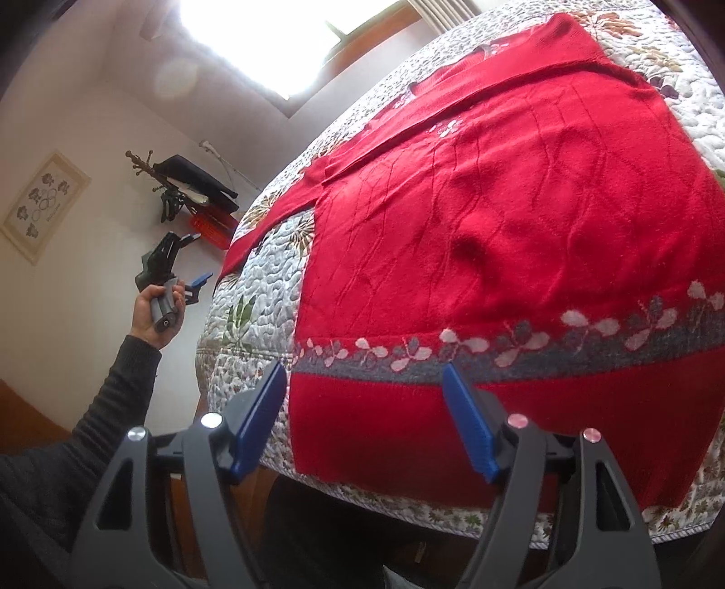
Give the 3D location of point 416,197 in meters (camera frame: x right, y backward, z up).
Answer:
(0.046, -0.233, 0.089)

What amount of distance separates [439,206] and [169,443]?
0.222 m

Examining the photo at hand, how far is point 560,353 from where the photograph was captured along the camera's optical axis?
11.5 centimetres

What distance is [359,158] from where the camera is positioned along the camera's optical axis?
36.7 cm

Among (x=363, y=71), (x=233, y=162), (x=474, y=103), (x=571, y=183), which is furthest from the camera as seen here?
(x=233, y=162)

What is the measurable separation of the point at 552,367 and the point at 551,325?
0.022m

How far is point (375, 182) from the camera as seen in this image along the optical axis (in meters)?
0.300

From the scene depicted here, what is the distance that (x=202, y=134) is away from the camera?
205.7cm

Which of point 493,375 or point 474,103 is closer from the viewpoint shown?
point 493,375

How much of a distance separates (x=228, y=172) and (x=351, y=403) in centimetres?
284.4

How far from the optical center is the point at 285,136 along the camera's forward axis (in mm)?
2140

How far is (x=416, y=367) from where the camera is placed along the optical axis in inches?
6.95

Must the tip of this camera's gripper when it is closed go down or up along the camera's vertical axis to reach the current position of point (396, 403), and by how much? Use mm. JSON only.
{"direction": "down", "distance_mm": 36}

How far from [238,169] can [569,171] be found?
3.001 meters

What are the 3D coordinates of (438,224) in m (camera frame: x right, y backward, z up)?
(0.056, -0.200, 0.055)

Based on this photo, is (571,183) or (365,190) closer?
(571,183)

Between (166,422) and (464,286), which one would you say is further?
(166,422)

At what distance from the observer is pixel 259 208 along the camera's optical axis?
663 mm

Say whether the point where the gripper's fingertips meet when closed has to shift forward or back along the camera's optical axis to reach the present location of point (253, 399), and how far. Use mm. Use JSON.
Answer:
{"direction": "back", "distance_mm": 34}

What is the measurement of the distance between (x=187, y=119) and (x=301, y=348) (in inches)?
115.66

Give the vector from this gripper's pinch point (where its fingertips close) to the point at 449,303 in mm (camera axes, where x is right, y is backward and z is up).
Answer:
(53, -42, 33)

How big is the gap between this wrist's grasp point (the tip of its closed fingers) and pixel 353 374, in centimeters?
8.9

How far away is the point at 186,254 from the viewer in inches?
79.42

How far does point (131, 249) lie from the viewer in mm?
1635

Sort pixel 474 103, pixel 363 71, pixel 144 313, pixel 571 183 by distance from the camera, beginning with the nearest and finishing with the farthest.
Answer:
pixel 571 183 < pixel 474 103 < pixel 144 313 < pixel 363 71

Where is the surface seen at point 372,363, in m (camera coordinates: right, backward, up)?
(0.006, -0.205, -0.050)

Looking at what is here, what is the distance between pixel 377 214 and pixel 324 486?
295 mm
